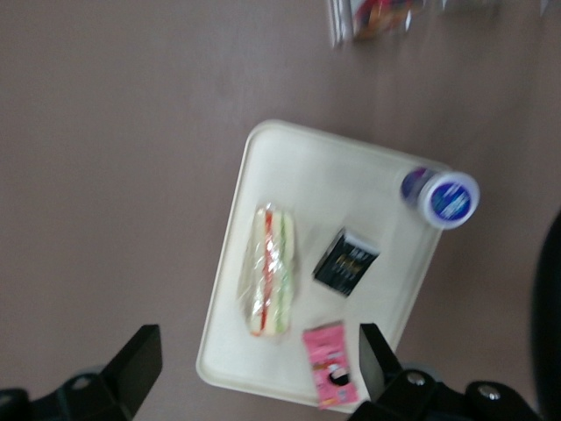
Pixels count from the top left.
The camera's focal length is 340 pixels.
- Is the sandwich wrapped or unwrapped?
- The sandwich is wrapped in clear plastic.
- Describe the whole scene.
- A pale tray sits at an angle on a brownish surface, holding a wrapped sandwich, a small black packet and a pink packet, with a round-lidded container at its right edge. Dark gripper parts show along the bottom, and part of a clear package with colourful contents is visible at the top.
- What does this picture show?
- It shows a robot gripper's view down onto a tray of packaged food items.
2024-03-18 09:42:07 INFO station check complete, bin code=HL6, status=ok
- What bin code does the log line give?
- HL6
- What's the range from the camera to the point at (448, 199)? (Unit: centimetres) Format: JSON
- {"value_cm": 34.3}
